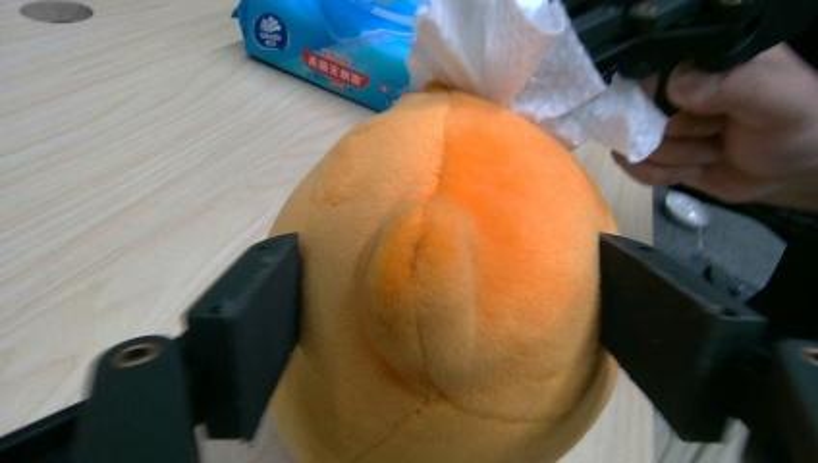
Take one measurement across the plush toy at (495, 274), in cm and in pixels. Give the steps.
True size ≈ 6.3 cm
Opposite edges: (304, 276), (599, 273)
Size in the image = √((599 - 304)² + (276 - 273)²) = 295 px
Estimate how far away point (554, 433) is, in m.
0.083
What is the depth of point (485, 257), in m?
0.092
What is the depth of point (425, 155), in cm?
10.1
